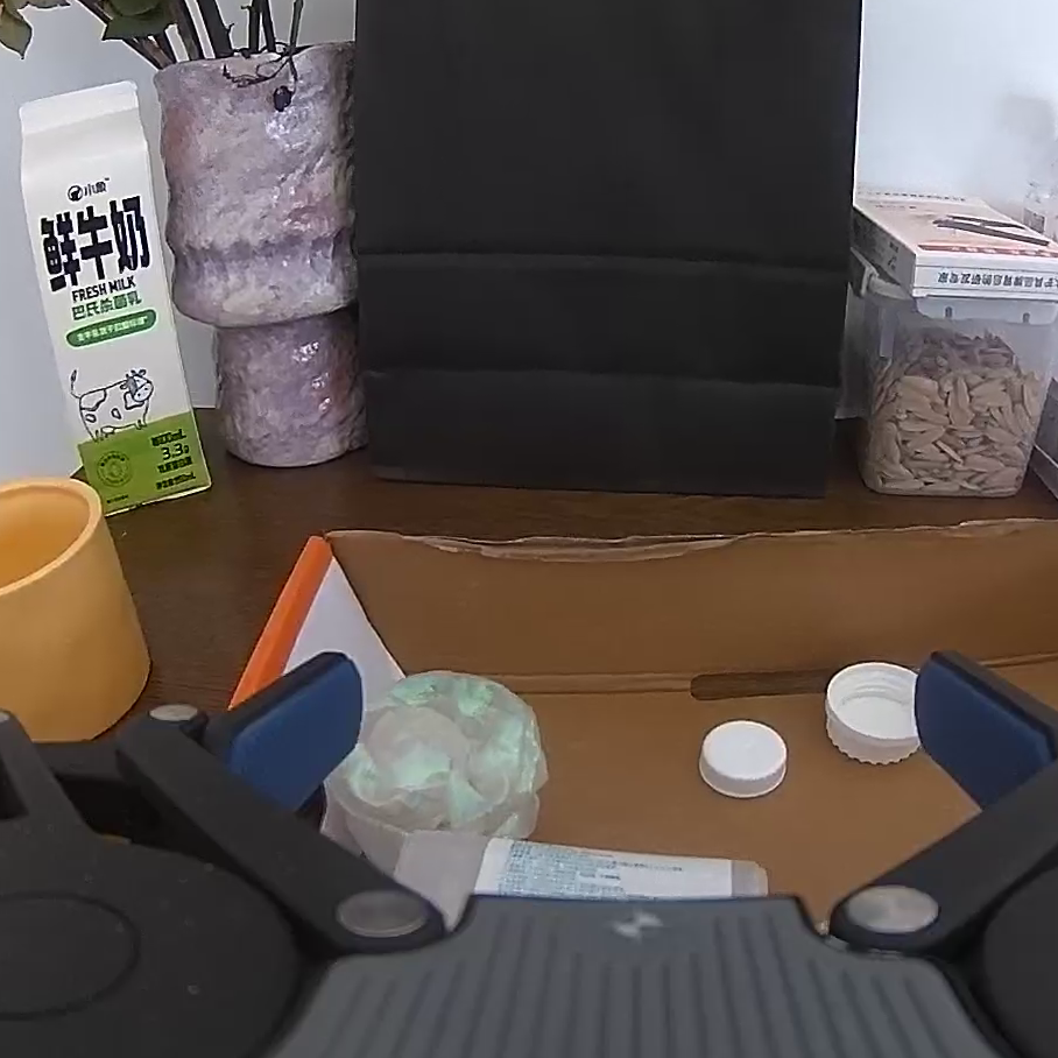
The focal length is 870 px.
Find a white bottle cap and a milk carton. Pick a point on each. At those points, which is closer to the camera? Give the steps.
White bottle cap: at (745, 757), depth ≈ 28.3 cm
Milk carton: at (97, 247), depth ≈ 38.1 cm
Comparison: 28.3 < 38.1
Closer to the camera: white bottle cap
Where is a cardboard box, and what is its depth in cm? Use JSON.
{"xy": [634, 647], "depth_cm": 32.0}
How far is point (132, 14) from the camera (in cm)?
37.2
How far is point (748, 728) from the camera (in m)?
0.296
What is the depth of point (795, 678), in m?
0.327
